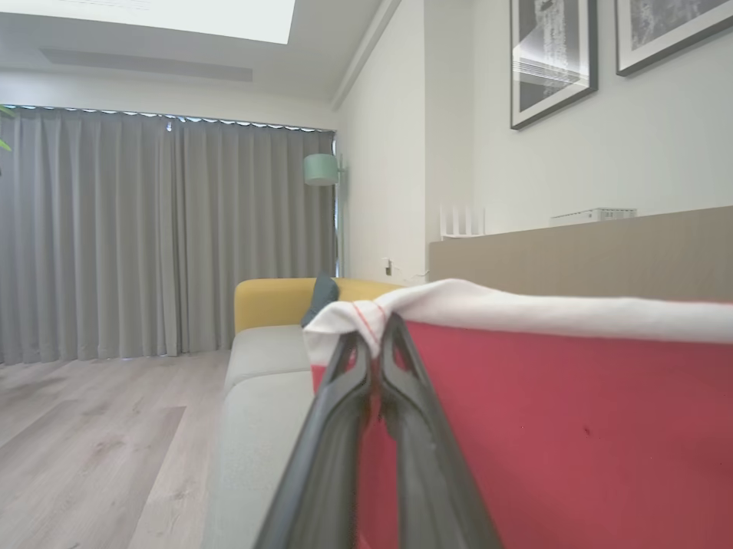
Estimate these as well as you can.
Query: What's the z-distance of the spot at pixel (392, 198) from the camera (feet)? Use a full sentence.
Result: The camera is separated from the spot at pixel (392, 198) by 7.5 feet.
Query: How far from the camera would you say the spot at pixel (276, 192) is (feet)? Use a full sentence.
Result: The estimated depth of the spot at pixel (276, 192) from the camera is 11.8 feet.
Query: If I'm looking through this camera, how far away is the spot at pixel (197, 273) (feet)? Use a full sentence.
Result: Relative to the camera, the spot at pixel (197, 273) sits at a depth of 11.1 feet.
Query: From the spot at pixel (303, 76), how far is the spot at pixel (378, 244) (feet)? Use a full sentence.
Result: The distance of the spot at pixel (303, 76) from the spot at pixel (378, 244) is about 5.8 feet.
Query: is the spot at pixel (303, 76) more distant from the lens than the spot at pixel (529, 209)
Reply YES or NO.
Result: YES
